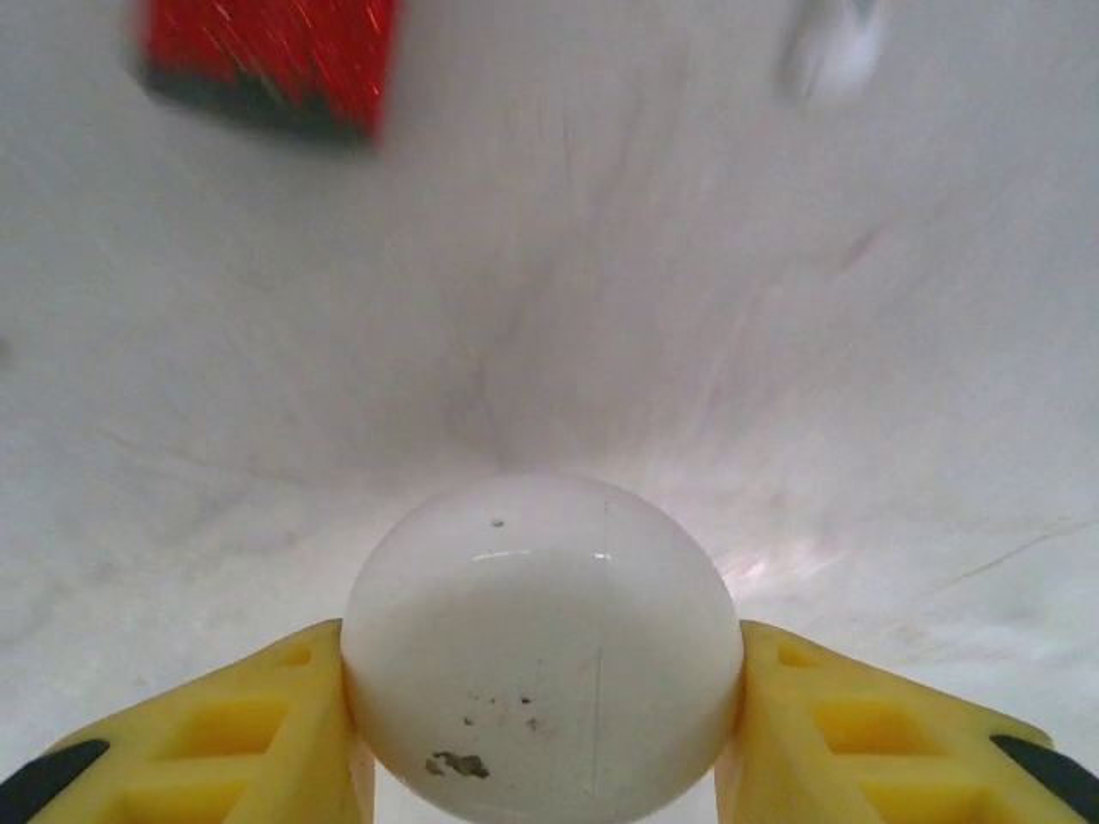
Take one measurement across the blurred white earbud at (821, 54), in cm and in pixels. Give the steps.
Real size: about 2.1 cm
Opposite edges: (782, 54), (880, 54)
Size in pixels = 880 - 782 = 98 px
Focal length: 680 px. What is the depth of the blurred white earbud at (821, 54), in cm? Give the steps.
Distance from the camera = focal length * real size / size in pixels = 680 * 2.1 / 98 = 14.6 cm
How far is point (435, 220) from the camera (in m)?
0.137
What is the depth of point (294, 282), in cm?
13.7
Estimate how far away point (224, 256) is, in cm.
13.5
